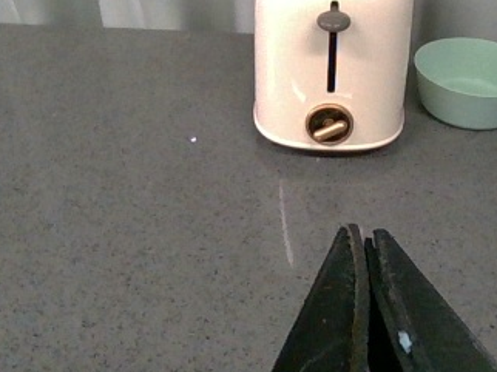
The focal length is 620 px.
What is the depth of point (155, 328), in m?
0.382
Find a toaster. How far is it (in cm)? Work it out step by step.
Location: (332, 14)
Endpoints: (254, 29), (409, 31)
Span in the image = √((409 − 254)² + (31 − 29)²) = 155 px
Actual span ≈ 12.2 cm
Depth = focal length × actual span / span in the image = 620 × 12.2 / 155 = 48.8 cm
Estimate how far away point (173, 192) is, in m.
0.497
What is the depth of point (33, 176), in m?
0.511
